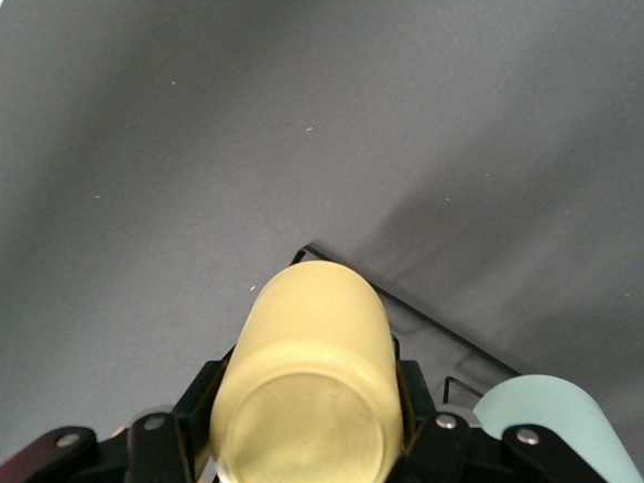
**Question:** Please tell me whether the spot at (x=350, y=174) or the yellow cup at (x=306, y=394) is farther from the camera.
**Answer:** The spot at (x=350, y=174)

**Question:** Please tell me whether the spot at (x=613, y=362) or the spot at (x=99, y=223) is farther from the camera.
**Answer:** The spot at (x=99, y=223)

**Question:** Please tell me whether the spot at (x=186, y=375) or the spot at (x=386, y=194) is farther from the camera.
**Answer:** The spot at (x=186, y=375)

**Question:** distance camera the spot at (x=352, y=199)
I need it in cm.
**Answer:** 30.8 cm

